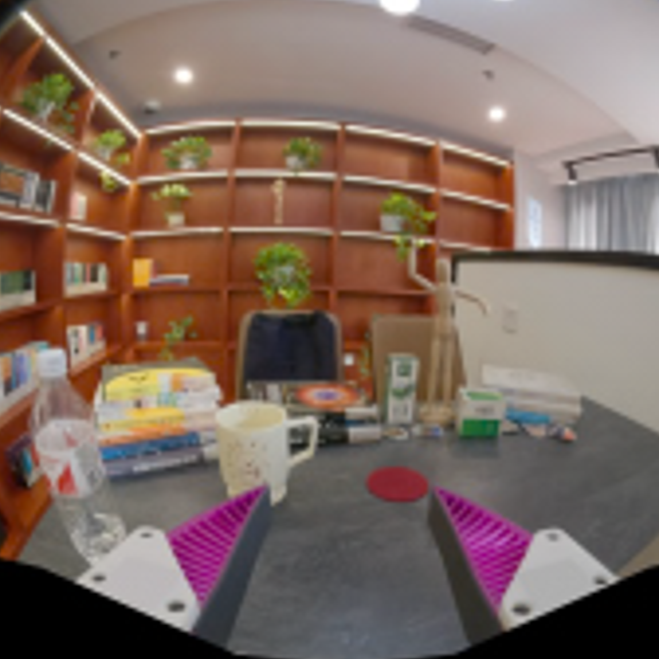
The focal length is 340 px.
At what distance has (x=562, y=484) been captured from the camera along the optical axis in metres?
0.390

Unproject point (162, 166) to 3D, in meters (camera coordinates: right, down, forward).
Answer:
(-1.356, -1.340, 2.309)

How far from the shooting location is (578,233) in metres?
2.497

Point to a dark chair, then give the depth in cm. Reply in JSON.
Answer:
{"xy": [292, 343], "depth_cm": 119.8}

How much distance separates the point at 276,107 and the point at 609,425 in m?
2.776

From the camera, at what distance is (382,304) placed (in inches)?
108.57

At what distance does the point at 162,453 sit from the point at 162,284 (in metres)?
2.260

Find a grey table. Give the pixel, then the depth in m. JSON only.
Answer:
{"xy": [358, 566], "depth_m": 0.281}

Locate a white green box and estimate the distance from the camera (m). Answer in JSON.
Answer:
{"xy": [402, 378], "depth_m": 0.635}

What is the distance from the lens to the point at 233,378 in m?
2.610

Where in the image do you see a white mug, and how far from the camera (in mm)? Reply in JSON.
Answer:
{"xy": [256, 445], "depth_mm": 355}

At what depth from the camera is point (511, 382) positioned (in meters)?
0.665

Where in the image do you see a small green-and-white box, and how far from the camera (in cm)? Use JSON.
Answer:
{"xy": [484, 413], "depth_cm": 57.0}

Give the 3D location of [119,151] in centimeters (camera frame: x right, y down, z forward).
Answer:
(-170.7, -147.8, 208.1)

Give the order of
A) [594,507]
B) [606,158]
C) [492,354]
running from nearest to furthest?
[594,507]
[492,354]
[606,158]

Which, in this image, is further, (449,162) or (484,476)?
(449,162)

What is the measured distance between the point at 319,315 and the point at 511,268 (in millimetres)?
739

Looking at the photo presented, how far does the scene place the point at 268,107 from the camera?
222.4 cm

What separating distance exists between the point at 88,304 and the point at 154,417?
2215 mm

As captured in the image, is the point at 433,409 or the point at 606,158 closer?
the point at 433,409

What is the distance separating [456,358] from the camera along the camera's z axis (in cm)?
134.6

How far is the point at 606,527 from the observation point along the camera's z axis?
0.874 feet
